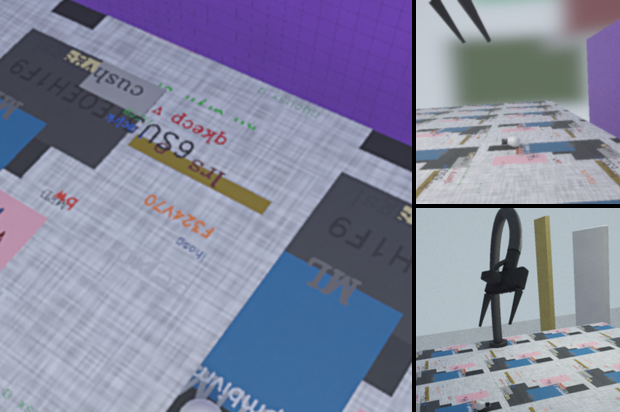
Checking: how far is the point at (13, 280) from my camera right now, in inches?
~15.5 inches

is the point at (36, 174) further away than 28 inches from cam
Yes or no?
No

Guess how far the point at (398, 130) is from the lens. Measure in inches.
~32.6 inches

